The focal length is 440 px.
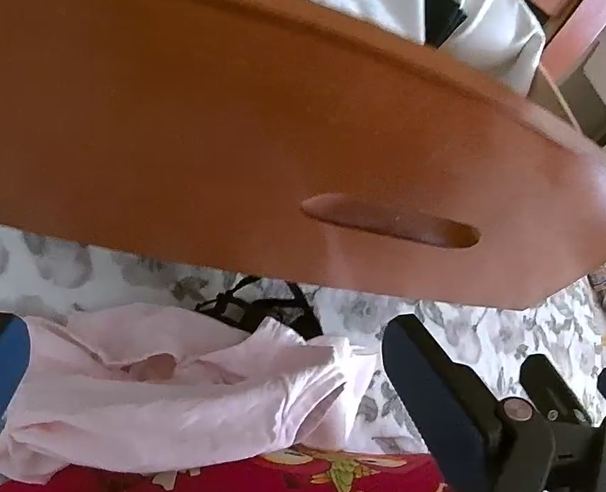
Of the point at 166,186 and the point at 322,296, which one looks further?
the point at 322,296

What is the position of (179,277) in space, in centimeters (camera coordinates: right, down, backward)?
(-9.7, 2.6, -33.5)

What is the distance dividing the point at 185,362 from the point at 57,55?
0.644 ft

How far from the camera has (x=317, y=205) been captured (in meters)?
0.174

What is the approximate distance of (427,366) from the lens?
0.312ft

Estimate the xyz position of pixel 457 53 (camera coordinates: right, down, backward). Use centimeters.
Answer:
(13.3, -14.9, -31.3)

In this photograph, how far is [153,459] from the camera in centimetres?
17.4

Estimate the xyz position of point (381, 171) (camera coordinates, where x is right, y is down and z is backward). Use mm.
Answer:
(29, -27, -157)

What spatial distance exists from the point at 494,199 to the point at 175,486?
0.189 meters

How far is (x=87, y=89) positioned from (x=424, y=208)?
14.0 cm

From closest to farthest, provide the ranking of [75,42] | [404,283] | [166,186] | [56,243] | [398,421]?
[75,42], [166,186], [404,283], [56,243], [398,421]

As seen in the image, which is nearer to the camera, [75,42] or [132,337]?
[75,42]

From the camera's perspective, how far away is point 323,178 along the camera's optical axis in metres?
0.159

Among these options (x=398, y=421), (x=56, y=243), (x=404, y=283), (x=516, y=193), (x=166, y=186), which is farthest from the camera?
(x=398, y=421)

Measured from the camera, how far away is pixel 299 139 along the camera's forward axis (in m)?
0.139

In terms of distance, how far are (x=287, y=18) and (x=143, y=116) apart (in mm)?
56

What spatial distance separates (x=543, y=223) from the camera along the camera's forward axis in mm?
203

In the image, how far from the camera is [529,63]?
1.005 ft

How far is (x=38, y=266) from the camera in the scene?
0.930 feet

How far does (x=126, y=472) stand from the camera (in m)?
0.189

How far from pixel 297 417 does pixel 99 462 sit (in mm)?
98

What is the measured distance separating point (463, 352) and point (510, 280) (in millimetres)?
202

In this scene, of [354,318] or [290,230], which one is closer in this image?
[290,230]
